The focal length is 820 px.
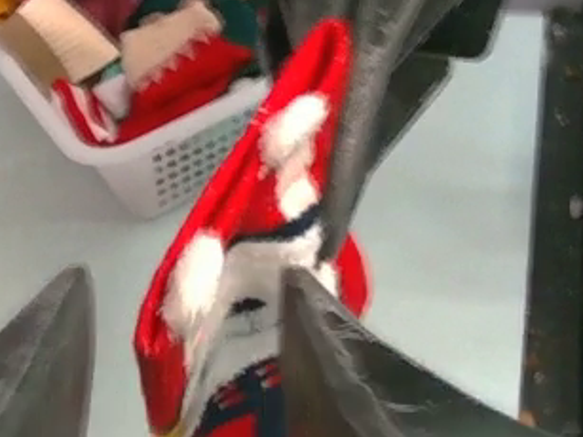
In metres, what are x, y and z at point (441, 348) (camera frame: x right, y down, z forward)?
(0.090, 0.079, 0.519)

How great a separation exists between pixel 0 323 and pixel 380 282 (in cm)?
26.3

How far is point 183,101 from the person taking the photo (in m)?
0.573

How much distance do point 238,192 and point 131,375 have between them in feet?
1.328

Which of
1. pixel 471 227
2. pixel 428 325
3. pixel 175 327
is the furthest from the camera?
pixel 471 227

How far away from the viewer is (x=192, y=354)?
144mm

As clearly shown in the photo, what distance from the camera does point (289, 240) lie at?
156 mm

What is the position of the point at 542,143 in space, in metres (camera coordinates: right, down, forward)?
(0.188, -0.058, 0.644)

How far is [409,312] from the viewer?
0.540m

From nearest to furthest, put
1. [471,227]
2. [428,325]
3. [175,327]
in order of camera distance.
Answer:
1. [175,327]
2. [428,325]
3. [471,227]

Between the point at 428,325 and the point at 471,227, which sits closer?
the point at 428,325

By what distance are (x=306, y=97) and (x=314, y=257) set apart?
35 millimetres

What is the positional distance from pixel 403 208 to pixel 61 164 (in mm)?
281

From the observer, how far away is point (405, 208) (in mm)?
604

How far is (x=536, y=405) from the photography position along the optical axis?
497mm

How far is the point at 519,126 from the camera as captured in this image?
656 millimetres

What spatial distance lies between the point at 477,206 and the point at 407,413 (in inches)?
20.87

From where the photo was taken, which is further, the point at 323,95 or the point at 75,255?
the point at 75,255

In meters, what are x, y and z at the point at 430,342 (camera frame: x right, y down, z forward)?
(0.084, 0.076, 0.523)

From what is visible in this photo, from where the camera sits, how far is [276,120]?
0.141 m

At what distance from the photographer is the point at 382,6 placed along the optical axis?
0.164 metres

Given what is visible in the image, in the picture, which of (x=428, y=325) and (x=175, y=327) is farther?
(x=428, y=325)

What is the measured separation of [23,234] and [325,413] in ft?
1.838
